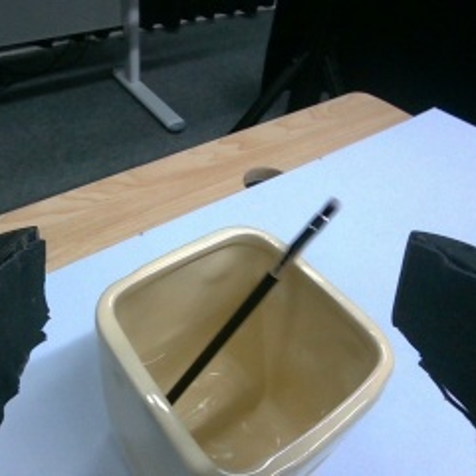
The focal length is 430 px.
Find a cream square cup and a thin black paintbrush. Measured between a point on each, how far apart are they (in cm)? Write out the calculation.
Cream square cup: at (290, 383), depth ≈ 20.4 cm
Thin black paintbrush: at (219, 338), depth ≈ 20.1 cm
Offset across the image ≈ 4.1 cm
Depth offset = 20.4 − 20.1 = 0.3 cm
Distance = √(offset across the image² + depth offset²) = √(4.1² + 0.3²) = 4.1 cm
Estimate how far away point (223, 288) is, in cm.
19.8
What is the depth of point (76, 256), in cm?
33.5
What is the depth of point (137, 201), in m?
0.39
